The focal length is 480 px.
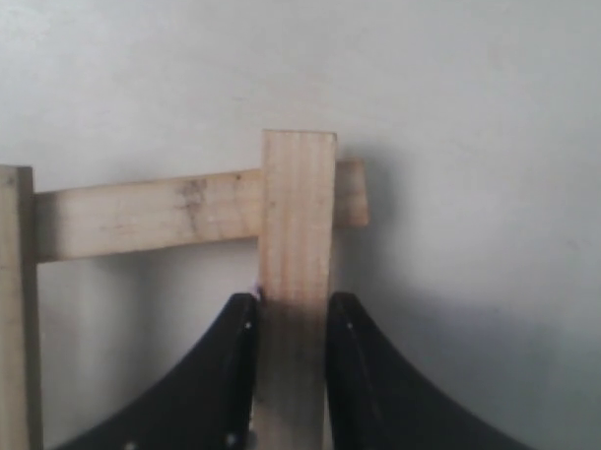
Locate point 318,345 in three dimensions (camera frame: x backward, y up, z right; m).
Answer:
(-0.091, -0.022, 0.003)

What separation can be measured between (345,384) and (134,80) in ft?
0.343

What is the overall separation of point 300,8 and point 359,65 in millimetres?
22

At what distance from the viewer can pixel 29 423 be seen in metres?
0.115

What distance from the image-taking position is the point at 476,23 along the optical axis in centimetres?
12.4

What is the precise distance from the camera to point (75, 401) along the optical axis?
0.159 m

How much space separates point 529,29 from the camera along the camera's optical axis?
4.84 inches

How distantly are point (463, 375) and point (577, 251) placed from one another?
0.046m

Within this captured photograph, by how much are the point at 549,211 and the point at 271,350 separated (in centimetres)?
8.6

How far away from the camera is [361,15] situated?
127mm

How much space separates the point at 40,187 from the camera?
0.147 meters

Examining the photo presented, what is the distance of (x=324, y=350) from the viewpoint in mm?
90

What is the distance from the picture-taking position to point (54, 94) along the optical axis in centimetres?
14.1

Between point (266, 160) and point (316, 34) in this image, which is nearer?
point (266, 160)

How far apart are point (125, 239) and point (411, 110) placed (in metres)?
0.080

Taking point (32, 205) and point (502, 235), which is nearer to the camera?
point (32, 205)

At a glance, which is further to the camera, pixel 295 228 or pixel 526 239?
pixel 526 239

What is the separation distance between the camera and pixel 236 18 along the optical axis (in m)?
0.131

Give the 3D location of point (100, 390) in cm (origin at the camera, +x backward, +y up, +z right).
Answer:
(-15.7, -5.2, -6.3)

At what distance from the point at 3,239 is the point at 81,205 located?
0.056 ft

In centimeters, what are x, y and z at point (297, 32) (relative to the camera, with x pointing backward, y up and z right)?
(-13.0, 5.2, -0.1)
